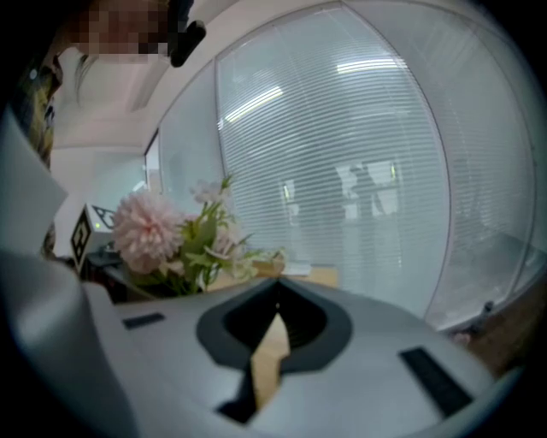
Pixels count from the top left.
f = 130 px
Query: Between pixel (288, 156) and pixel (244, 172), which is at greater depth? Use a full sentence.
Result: Depth comparison of pixel (288, 156) and pixel (244, 172): the farther is pixel (244, 172).
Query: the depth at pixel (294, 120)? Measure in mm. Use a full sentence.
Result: From the look of it, pixel (294, 120) is 495 millimeters from the camera.
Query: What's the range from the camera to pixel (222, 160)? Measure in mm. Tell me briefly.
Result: The image puts pixel (222, 160) at a depth of 719 millimeters.
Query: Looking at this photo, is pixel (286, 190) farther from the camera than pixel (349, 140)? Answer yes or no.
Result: Yes.
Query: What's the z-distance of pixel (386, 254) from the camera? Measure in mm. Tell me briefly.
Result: Pixel (386, 254) has a depth from the camera of 419 millimeters.
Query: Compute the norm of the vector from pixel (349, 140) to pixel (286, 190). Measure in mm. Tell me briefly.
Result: From pixel (349, 140) to pixel (286, 190) it is 333 millimeters.
